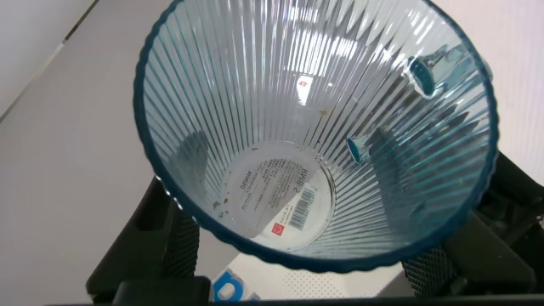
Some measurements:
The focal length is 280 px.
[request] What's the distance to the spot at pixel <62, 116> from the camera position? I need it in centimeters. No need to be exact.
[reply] ~48 centimeters.
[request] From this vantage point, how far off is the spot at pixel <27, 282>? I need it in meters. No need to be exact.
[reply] ~0.46 meters.
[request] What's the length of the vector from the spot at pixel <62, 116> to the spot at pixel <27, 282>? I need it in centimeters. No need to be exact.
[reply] ~29 centimeters.
